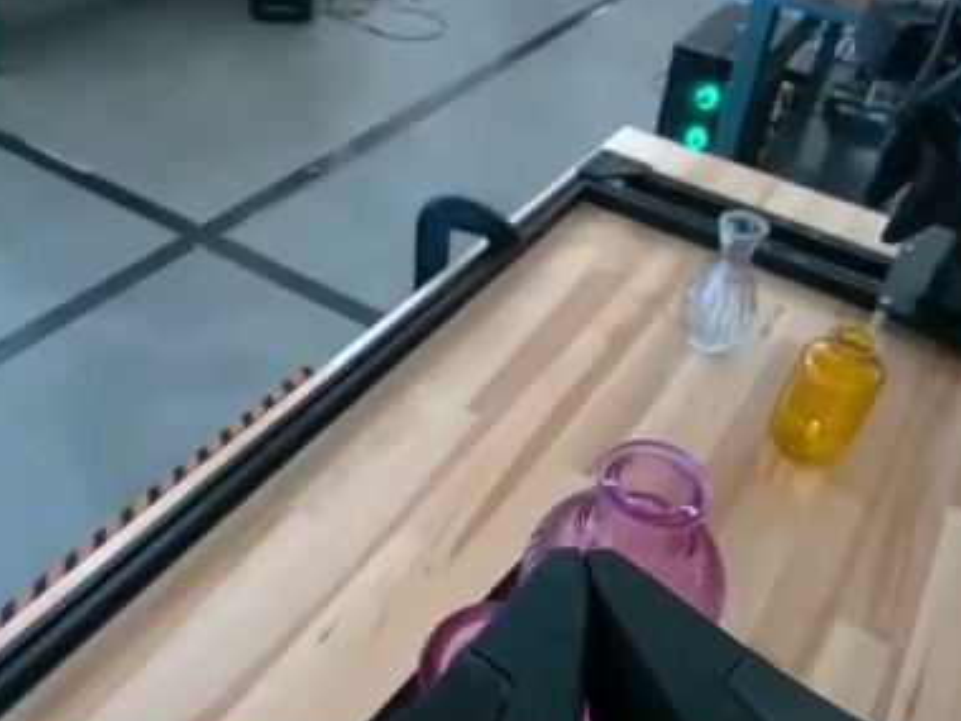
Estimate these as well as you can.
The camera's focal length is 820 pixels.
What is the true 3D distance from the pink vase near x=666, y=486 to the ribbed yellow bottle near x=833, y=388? 39.6 cm
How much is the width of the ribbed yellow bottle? 6.1 cm
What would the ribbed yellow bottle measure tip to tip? 10.4 cm
